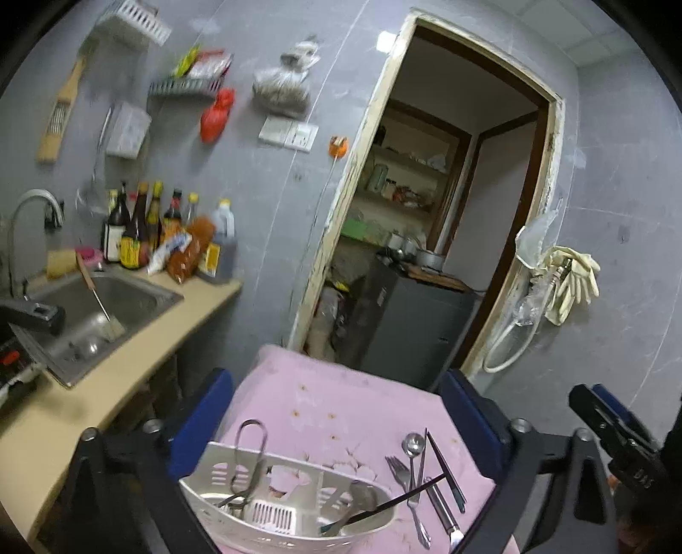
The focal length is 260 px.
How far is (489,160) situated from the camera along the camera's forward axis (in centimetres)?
141.3

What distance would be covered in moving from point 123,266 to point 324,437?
0.737m

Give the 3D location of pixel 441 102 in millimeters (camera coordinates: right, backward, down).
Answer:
(821, -1525, -1531)

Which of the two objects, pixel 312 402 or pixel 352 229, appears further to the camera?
pixel 352 229

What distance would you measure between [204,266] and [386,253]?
51.03 inches

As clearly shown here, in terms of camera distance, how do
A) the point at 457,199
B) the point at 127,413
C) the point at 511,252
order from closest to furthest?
1. the point at 127,413
2. the point at 511,252
3. the point at 457,199

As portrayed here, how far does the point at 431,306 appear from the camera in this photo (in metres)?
1.246

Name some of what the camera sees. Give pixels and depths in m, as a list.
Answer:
- fork [399,473]: 0.342 m
- white basket [239,469]: 0.189 m
- pink-clothed bench [341,409]: 0.445 m

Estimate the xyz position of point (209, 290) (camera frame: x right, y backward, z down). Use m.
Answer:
(-0.365, -0.693, -0.021)

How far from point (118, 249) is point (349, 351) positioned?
1358 millimetres

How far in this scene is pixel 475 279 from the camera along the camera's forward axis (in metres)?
1.362

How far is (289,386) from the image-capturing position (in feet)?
1.470

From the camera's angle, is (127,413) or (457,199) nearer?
(127,413)

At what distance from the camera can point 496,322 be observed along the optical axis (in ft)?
2.877

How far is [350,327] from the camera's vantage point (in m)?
1.755

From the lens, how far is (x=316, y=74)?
0.603 metres

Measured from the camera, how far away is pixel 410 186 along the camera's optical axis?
6.400 feet

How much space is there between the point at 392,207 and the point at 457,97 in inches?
43.58
